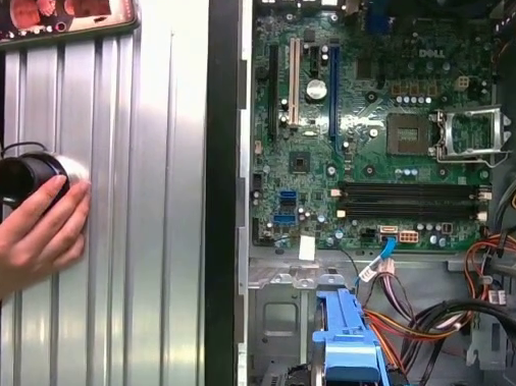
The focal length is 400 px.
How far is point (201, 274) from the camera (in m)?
0.429
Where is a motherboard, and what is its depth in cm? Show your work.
Position in the image: (351, 174)
Endpoints: (370, 247), (374, 34)
Size in the image = √((374 - 370)² + (247 - 34)²) = 213 px
Physical size ≈ 21.7 cm
Depth = focal length · physical size / size in the image = 400 · 21.7 / 213 = 40.8 cm
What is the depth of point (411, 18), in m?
0.407
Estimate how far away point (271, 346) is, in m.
0.427
